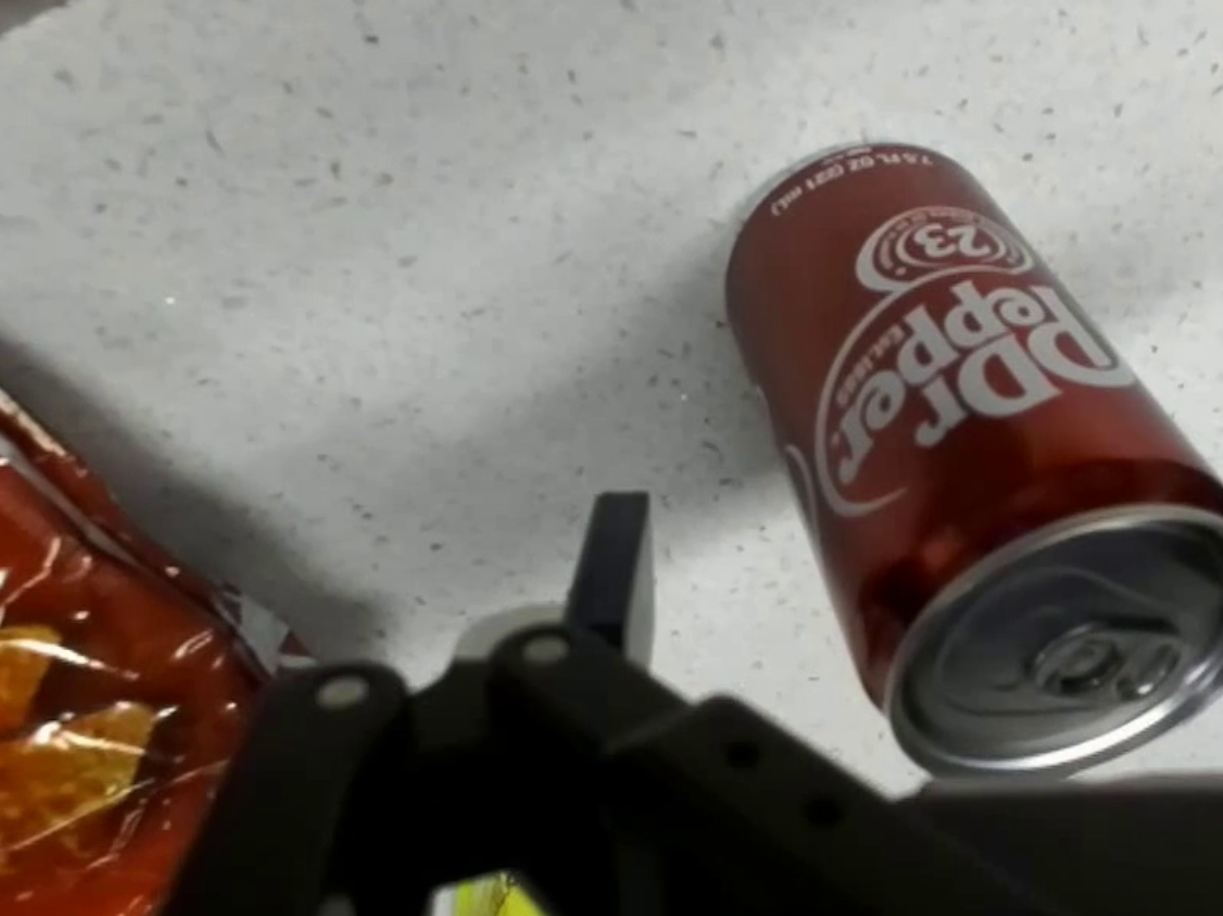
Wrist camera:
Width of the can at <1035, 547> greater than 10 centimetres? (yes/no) No.
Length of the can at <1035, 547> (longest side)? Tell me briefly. 11.1 centimetres or so.
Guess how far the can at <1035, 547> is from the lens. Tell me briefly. Around 14.0 centimetres.
